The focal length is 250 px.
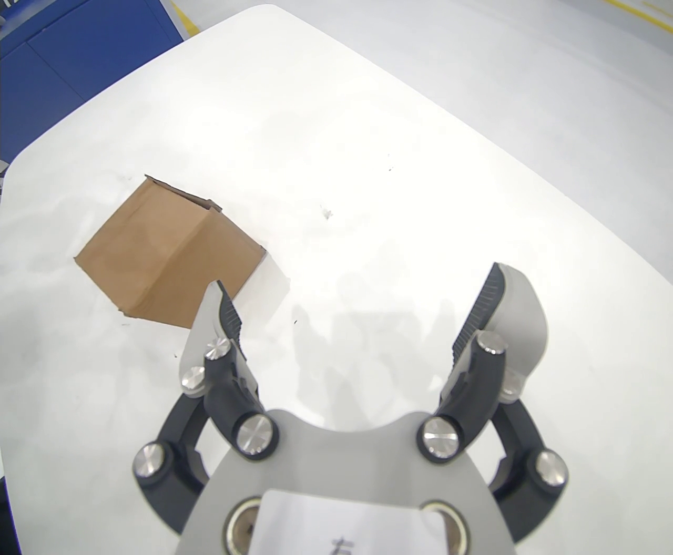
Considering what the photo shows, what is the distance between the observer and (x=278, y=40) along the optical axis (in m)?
0.390

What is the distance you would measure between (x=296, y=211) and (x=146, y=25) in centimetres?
75.4

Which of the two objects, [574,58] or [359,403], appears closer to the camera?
[359,403]

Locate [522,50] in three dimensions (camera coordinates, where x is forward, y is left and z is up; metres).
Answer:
(1.352, -1.027, 1.214)

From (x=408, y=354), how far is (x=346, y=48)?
0.416 meters

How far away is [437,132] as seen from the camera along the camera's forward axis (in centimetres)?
26.8

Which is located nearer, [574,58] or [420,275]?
[420,275]

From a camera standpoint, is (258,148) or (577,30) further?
(577,30)

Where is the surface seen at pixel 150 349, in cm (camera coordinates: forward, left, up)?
(21.4, 17.6, -8.0)

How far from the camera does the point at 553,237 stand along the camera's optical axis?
207 millimetres

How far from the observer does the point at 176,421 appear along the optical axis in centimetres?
6.8

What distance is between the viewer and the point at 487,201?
228 millimetres

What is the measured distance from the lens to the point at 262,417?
0.182 feet

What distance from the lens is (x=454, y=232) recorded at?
221 mm

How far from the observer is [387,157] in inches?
10.37

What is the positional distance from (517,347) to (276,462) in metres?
0.070

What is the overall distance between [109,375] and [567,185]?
1432 millimetres

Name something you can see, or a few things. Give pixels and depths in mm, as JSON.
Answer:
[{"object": "white table", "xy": [421, 157], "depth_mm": 258}]
